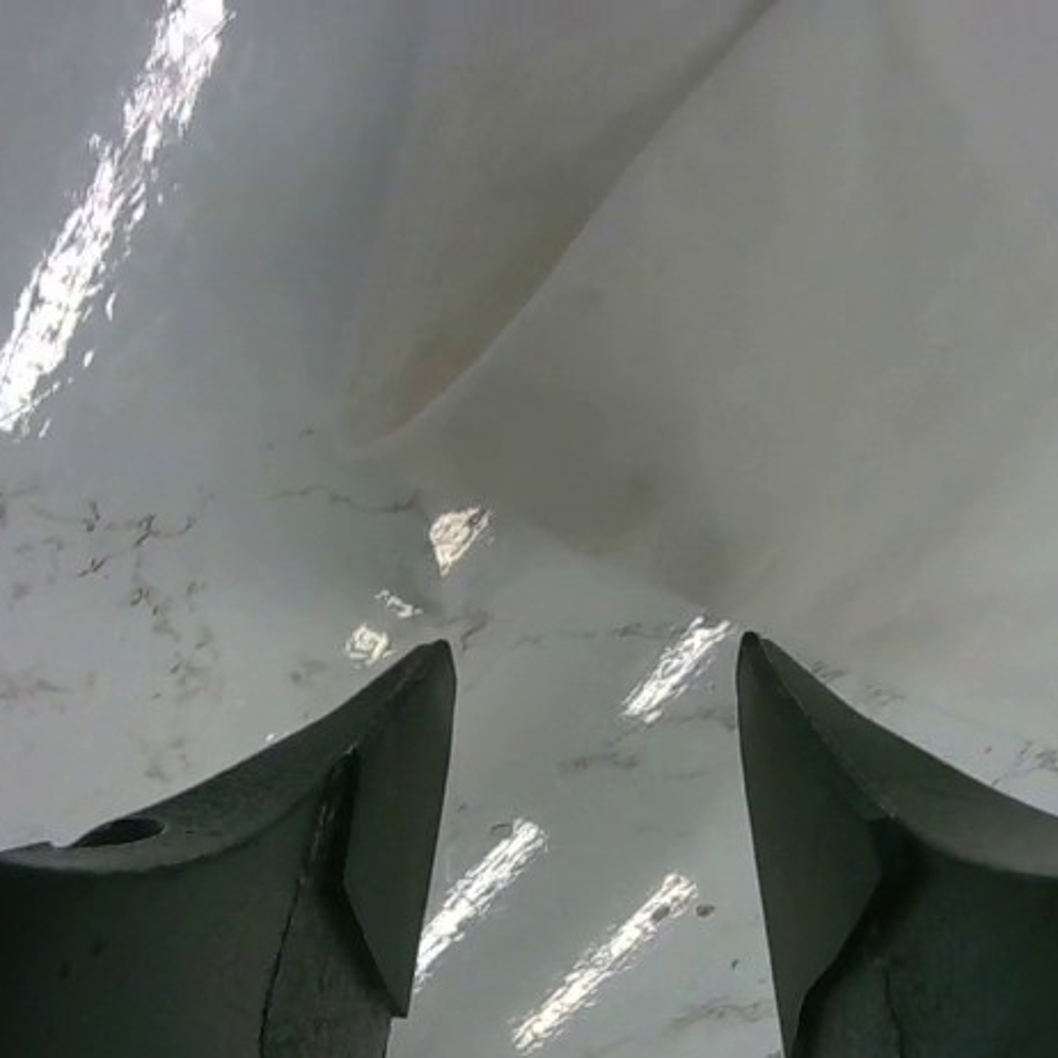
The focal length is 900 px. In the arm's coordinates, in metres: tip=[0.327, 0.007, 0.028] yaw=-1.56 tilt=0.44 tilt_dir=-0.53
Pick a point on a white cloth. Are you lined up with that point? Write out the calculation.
White cloth: at (921, 360)
Spot straight below the gripper: (567, 604)
Error right in the picture ≈ 0.063 m
Error up in the picture ≈ 0.041 m
Picture right, in the arm's axes = (cos(yaw), sin(yaw)) = (cos(-1.56), sin(-1.56)) = (0.011, -1.000)
Picture up, in the arm's axes = (-sin(yaw), cos(yaw)) = (1.000, 0.011)
Move = error right * picture right + error up * picture up = 0.063 * (0.011, -1.000) + 0.041 * (1.000, 0.011) = (0.042, -0.063) m
Target = tip + move = (0.327, 0.007) + (0.042, -0.063) = (0.369, -0.056) m
Distance to move = sqrt(0.042^2 + (-0.063)^2) = 0.076 m
Lined up (within 0.02 m)? 0.076 >= 0.02, so no
